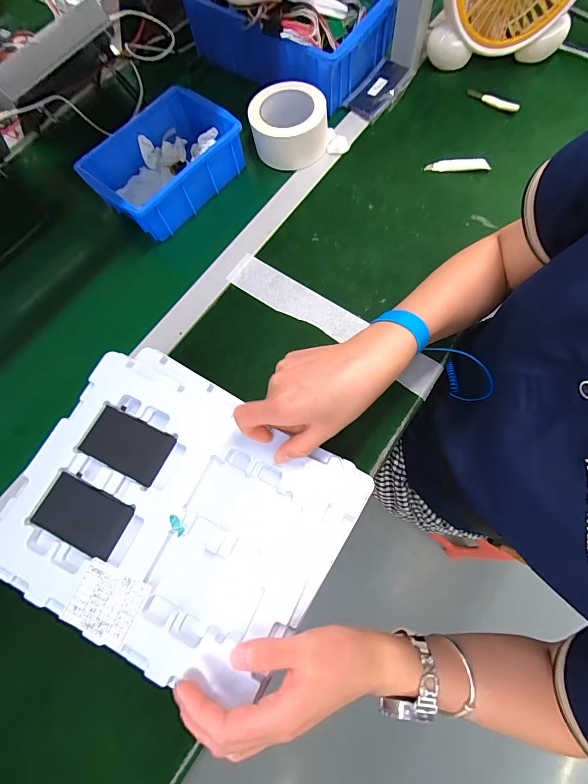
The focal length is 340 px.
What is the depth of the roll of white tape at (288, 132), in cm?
50.3
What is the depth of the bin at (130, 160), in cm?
48.4
